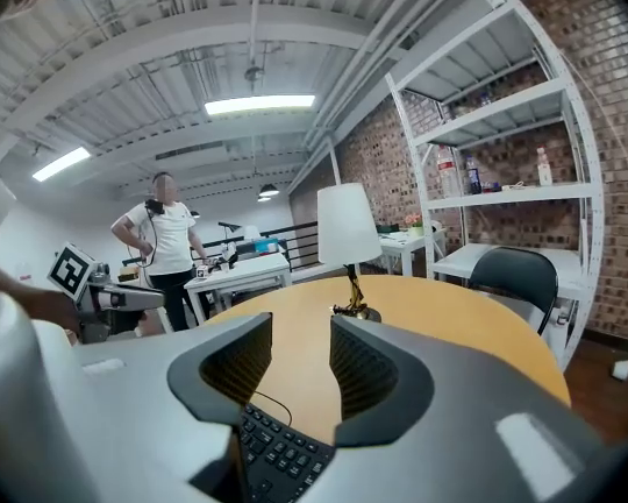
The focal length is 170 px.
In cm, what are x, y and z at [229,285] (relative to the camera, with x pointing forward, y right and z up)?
(121.6, -61.5, -26.4)

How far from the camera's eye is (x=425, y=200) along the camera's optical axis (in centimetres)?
102.2

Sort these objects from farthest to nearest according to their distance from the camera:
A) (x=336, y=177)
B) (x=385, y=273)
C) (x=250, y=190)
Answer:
1. (x=250, y=190)
2. (x=336, y=177)
3. (x=385, y=273)

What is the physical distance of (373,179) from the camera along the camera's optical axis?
2.355 meters

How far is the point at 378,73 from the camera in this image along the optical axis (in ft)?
4.694

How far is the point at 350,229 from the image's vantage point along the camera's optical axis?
0.375 meters

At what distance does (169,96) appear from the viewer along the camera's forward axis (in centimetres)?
127.2

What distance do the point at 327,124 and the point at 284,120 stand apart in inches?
29.87

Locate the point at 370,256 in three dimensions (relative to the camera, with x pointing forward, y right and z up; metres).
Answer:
(0.376, 0.122, -0.013)

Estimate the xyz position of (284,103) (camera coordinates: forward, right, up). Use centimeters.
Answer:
(149.2, -30.6, 159.7)

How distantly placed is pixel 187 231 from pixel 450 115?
256.1cm

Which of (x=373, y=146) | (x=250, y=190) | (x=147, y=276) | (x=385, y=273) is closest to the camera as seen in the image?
(x=147, y=276)

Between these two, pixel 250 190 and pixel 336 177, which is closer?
pixel 336 177

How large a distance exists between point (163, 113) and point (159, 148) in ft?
2.206

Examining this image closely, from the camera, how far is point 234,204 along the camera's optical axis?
16.749ft

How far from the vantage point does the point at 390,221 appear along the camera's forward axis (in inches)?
90.02

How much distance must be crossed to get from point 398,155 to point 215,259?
2300 millimetres

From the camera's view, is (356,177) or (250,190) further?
(250,190)

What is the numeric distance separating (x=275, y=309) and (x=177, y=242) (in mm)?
1064

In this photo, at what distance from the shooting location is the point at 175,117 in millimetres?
1691

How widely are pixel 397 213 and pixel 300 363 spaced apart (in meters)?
2.194

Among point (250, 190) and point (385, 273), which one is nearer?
point (385, 273)

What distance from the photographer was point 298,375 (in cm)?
34.9
